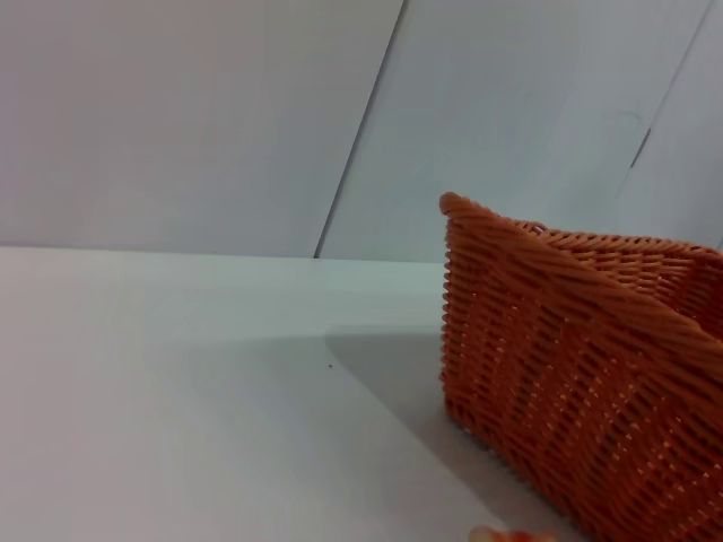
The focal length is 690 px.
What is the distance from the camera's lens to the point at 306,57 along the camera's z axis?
39.2 cm

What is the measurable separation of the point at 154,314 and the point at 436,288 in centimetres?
23.4

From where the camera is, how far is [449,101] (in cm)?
47.0

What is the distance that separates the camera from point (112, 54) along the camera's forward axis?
1.096 feet

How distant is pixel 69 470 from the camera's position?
0.231 m

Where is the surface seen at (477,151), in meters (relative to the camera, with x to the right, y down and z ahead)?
(0.092, -0.091, 0.513)

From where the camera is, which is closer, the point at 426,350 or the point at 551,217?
the point at 426,350

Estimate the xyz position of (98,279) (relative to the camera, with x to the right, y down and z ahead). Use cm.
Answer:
(-13.1, 0.3, 35.5)

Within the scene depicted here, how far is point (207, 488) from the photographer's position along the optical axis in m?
0.244

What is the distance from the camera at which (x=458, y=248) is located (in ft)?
0.990

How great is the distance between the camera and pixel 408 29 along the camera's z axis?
42.3 cm

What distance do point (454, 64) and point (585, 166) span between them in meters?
0.199

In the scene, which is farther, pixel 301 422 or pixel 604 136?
pixel 604 136

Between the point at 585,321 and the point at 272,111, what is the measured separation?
224 millimetres

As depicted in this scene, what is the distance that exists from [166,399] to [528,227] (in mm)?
199

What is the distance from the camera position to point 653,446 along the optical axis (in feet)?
0.804

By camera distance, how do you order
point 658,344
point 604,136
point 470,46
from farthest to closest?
point 604,136, point 470,46, point 658,344
